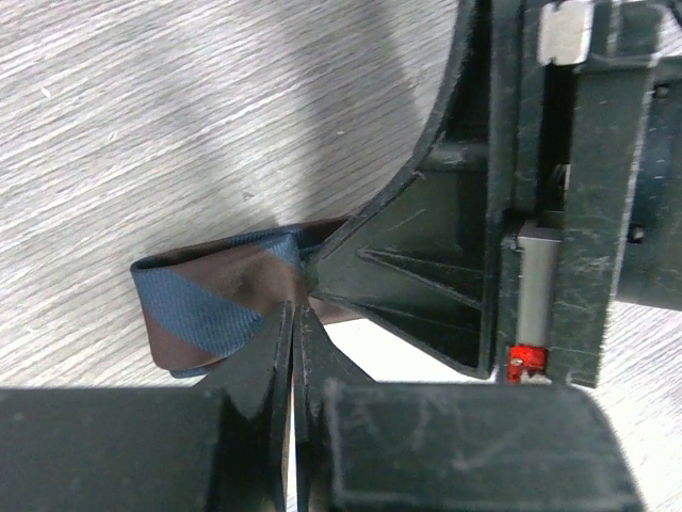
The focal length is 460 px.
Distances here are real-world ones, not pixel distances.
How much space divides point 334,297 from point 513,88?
99 millimetres

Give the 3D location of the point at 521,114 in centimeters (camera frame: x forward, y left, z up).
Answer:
(9.6, -3.6, 2.8)

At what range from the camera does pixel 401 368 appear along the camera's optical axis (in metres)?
0.217

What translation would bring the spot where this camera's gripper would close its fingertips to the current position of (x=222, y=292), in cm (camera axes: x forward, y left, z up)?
(0.3, 2.3, 0.6)

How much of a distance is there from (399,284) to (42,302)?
0.425 feet

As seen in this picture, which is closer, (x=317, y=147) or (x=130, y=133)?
(x=130, y=133)

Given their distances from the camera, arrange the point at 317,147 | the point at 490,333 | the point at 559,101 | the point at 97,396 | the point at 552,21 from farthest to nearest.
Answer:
the point at 317,147 > the point at 490,333 > the point at 559,101 > the point at 552,21 > the point at 97,396

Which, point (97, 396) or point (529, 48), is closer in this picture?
point (97, 396)

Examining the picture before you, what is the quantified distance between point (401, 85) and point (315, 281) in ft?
0.295

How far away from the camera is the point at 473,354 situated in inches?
5.40

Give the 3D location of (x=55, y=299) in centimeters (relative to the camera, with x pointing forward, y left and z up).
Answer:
(16.1, 10.6, -1.6)

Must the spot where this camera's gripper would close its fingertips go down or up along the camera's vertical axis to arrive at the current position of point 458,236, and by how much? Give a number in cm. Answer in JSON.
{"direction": "up", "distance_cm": 2.4}

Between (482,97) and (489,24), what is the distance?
0.017 meters

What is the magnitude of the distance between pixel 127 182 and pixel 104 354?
2.63 inches

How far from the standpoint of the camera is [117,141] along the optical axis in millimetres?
161

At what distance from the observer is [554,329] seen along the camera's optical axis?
0.104 metres

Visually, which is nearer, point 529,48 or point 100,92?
point 529,48

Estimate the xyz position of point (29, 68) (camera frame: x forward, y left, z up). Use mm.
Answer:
(148, 107, 64)

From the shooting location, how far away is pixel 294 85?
18.0 centimetres

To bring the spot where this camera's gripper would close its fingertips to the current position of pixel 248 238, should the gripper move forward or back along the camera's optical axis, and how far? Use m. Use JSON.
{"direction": "forward", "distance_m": 0.030}

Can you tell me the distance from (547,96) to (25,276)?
172 mm

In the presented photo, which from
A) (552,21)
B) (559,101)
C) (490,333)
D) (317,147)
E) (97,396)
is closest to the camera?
(97,396)

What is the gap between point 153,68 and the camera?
6.35 inches

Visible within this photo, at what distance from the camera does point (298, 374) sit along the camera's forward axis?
0.290 ft

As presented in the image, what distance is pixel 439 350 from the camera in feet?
0.466

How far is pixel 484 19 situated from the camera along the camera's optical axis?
99mm

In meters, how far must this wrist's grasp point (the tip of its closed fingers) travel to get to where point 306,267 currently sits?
0.029
